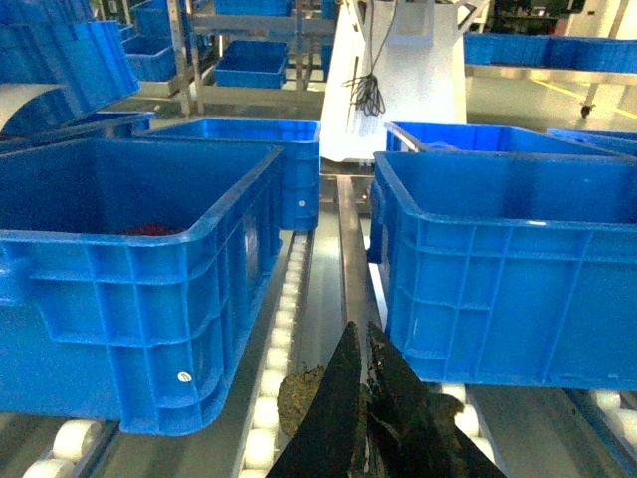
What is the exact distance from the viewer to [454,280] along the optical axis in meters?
0.33

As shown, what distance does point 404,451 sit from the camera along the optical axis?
0.07 meters

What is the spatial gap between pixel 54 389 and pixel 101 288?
0.11m

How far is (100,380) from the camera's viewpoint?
0.29 meters

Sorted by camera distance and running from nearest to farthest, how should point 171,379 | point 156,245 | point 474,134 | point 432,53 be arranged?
point 156,245 < point 171,379 < point 474,134 < point 432,53

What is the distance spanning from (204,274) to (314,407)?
23.1 cm

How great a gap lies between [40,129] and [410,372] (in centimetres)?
82.3

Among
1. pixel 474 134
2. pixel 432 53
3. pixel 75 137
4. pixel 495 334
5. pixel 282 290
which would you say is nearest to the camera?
pixel 495 334

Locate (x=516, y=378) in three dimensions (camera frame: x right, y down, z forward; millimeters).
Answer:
(174, 122, 371)

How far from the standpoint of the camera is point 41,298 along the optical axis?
0.26m

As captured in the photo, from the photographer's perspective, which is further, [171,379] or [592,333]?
[592,333]

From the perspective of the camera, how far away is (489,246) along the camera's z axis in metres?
0.32

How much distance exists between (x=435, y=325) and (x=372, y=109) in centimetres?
109.8

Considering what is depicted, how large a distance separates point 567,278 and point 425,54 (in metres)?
1.16

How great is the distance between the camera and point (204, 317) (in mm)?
301

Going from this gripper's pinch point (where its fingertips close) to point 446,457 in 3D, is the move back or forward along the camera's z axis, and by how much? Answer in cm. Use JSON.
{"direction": "back", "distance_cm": 3.8}

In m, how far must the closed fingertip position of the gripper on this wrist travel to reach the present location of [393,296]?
0.28

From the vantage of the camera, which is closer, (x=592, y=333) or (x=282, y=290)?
(x=592, y=333)

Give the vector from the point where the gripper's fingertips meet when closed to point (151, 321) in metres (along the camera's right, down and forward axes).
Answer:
(-0.130, 0.028, 0.173)

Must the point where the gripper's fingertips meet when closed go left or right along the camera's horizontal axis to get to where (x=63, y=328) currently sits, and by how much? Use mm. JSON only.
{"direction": "left", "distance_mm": 191}

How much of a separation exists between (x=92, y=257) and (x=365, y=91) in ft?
3.90

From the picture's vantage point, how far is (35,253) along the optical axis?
0.25 metres

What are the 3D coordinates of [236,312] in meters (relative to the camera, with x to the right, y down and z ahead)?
(-0.093, 0.065, 0.404)

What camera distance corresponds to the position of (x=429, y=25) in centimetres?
124.8

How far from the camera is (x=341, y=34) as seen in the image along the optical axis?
53.19 inches

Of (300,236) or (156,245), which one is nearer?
(156,245)

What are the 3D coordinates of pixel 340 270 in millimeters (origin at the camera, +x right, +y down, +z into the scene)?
(18, 35, 612)
